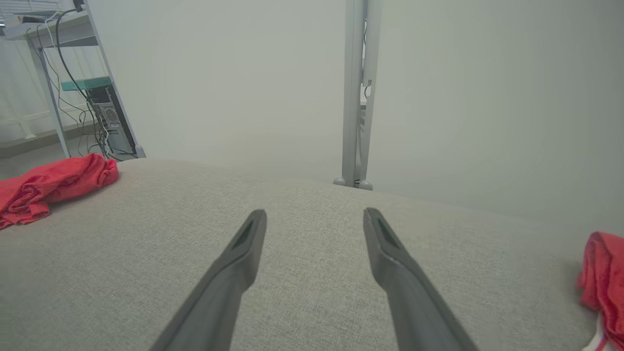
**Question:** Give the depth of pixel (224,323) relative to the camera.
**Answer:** 0.064 m

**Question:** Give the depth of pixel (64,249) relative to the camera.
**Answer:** 0.259 m

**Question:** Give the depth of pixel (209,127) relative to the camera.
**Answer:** 0.819 m

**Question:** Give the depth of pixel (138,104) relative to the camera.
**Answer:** 0.921 m

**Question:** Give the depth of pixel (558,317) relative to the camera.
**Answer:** 0.174 m

